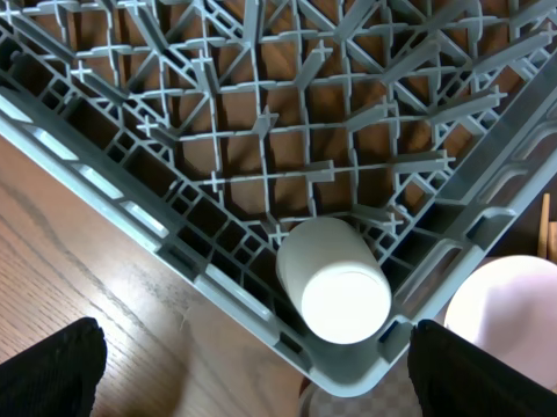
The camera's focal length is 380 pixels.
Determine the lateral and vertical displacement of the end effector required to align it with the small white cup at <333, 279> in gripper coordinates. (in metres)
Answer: right: 0.050 / down: 0.068
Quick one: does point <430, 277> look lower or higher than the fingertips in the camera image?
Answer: higher
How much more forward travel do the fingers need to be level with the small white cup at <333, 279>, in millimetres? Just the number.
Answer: 118
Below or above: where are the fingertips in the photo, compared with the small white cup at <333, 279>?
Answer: below
